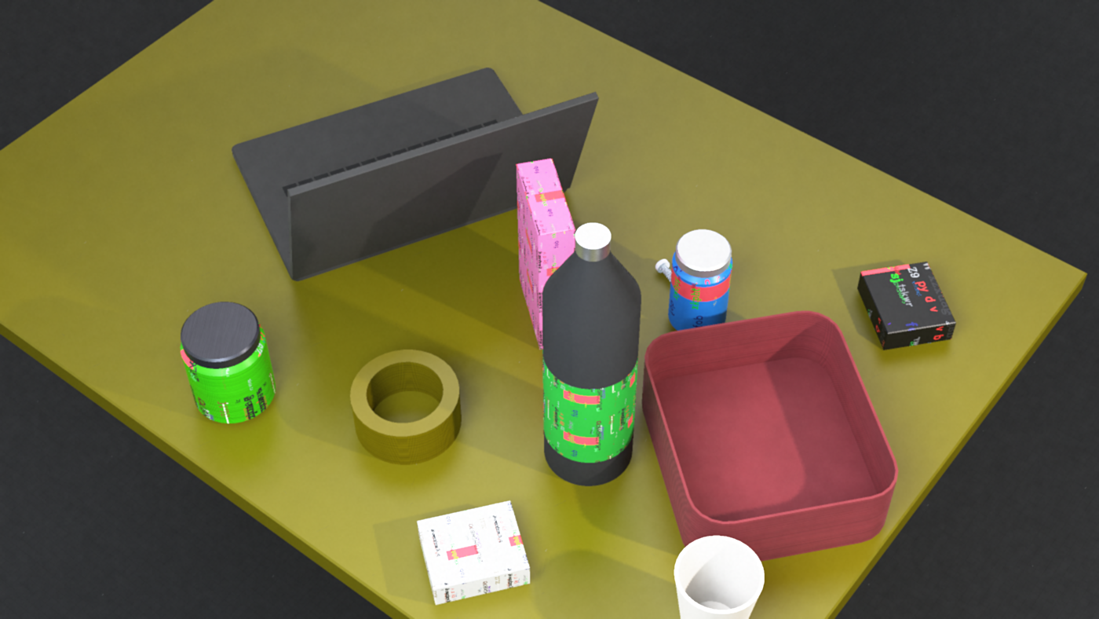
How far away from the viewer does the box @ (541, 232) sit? About 1.56 meters
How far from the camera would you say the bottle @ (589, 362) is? About 1.43 meters
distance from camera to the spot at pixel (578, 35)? About 2.01 meters
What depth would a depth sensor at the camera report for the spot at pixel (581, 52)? About 1.99 meters
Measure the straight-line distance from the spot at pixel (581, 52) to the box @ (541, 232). About 0.50 meters
